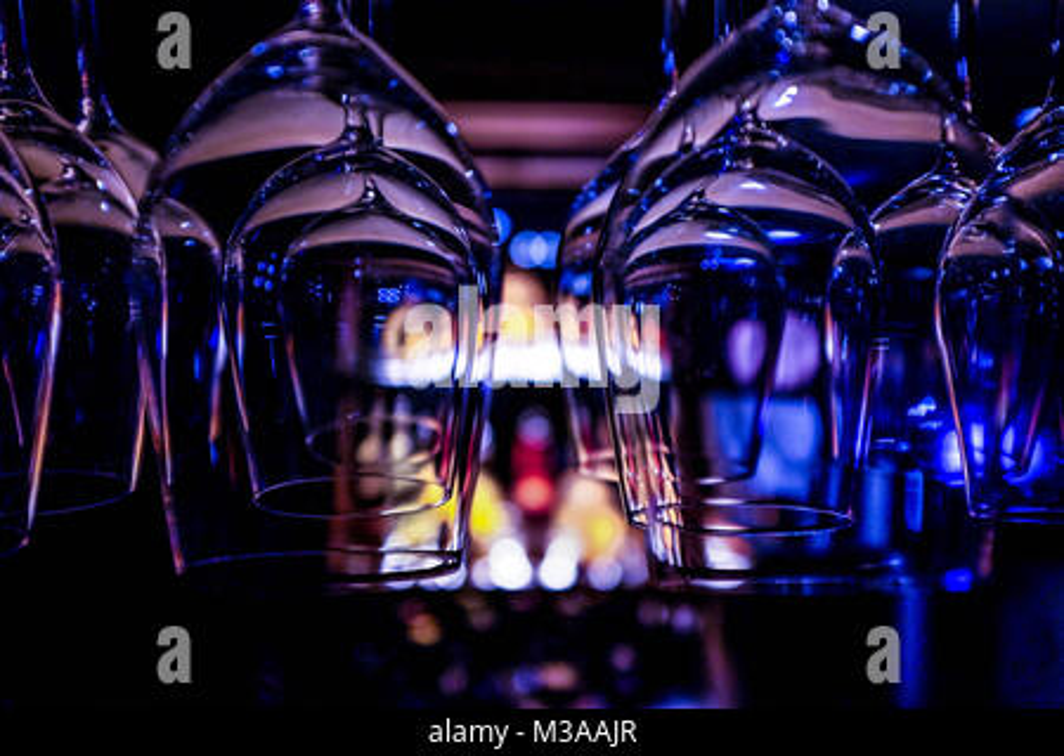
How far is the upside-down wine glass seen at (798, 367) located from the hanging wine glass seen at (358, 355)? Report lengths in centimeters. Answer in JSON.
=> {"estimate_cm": 10.7}
